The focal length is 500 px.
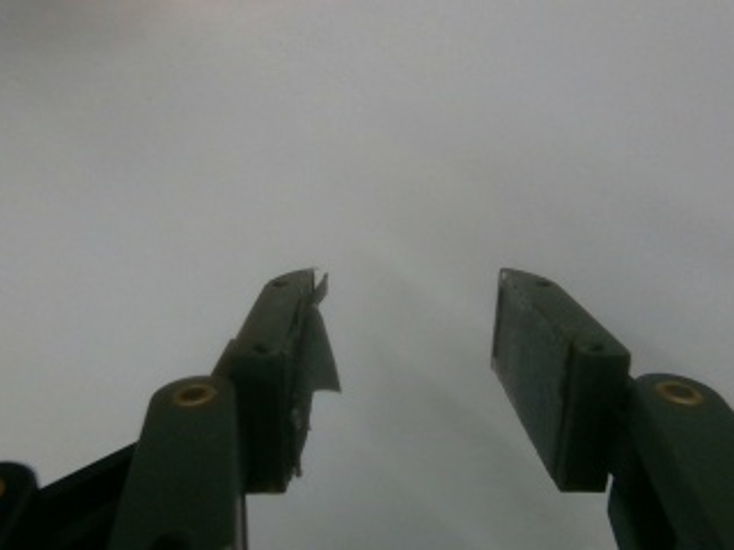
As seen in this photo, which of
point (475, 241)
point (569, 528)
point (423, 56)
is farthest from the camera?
point (423, 56)

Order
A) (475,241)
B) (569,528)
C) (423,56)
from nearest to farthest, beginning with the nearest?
(569,528) < (475,241) < (423,56)

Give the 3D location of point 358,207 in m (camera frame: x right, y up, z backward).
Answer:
(-0.003, 0.025, -0.185)

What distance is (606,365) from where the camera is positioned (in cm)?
7.2

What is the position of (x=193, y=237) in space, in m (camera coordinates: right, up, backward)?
(-0.065, 0.014, -0.188)

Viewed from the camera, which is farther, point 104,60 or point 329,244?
point 104,60

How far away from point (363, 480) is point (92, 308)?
0.379 feet

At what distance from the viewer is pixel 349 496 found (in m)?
0.15

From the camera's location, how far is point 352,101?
204mm

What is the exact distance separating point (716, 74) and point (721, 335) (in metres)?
0.10

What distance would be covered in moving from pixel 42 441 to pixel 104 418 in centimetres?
2.2

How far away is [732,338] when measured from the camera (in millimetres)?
156

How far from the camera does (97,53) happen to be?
22.6cm

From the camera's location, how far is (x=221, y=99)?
0.689 ft

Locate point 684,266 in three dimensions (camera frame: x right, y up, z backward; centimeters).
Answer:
(10.5, 0.3, -16.5)

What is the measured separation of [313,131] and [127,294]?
0.10 m

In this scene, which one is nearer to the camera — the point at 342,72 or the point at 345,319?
the point at 345,319

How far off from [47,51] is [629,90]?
0.836ft

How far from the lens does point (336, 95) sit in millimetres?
206

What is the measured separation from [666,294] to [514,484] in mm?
79

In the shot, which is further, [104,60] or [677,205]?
[104,60]

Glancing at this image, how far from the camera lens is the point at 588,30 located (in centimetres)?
20.7

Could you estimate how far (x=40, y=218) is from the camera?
198 mm
